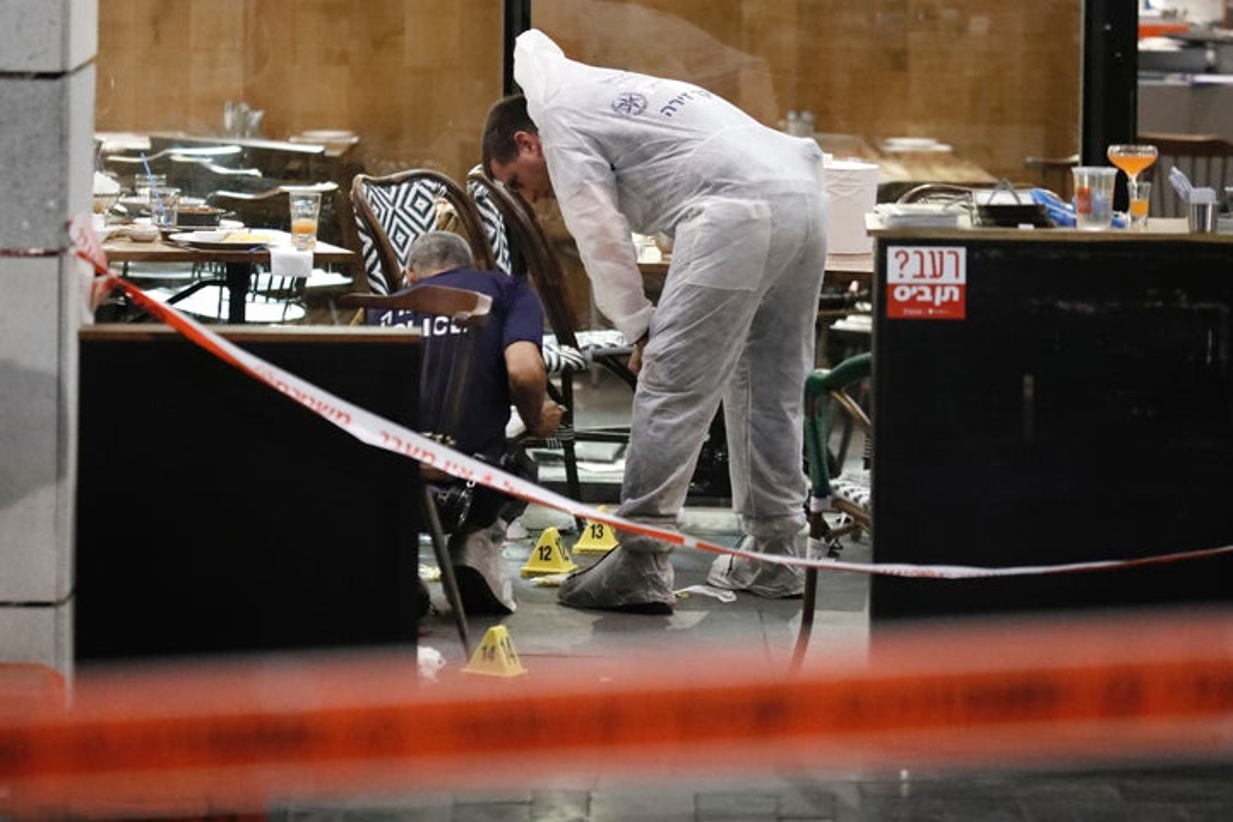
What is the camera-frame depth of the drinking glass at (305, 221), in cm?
1654.7
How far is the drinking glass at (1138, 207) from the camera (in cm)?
1288.3
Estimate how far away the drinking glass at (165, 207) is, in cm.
1682.8
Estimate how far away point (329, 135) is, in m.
19.219
